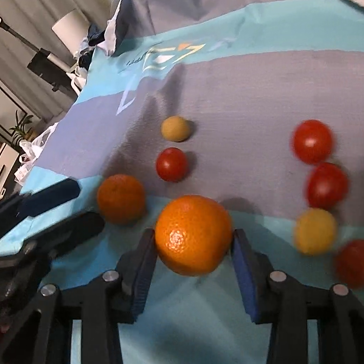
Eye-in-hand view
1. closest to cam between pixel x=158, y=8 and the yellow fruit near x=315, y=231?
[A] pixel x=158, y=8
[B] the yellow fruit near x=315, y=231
[B] the yellow fruit near x=315, y=231
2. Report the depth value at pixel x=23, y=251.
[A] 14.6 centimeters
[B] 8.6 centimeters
[B] 8.6 centimeters
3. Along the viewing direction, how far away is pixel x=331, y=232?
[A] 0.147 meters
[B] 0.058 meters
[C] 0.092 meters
[C] 0.092 meters
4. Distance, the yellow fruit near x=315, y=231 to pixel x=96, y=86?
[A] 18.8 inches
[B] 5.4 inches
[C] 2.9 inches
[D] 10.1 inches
[A] 18.8 inches
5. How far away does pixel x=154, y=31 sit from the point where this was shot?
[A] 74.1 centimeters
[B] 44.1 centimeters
[B] 44.1 centimeters
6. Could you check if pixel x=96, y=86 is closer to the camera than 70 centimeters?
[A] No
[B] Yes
[B] Yes
